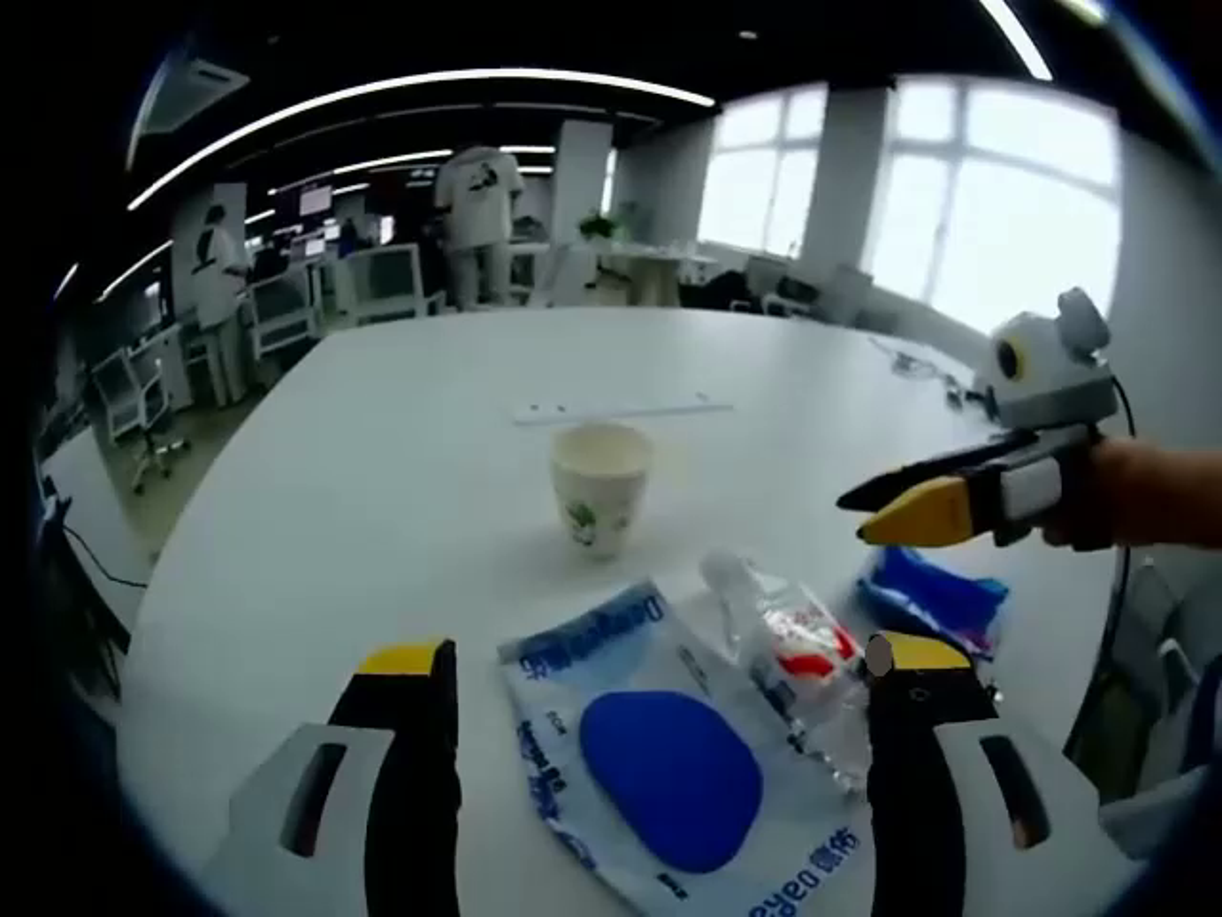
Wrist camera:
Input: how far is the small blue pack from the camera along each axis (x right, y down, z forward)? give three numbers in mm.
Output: 219, 96, 245
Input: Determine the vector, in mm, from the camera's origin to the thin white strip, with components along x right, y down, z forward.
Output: -40, -80, 501
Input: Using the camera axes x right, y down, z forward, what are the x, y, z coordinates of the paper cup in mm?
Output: -30, 10, 246
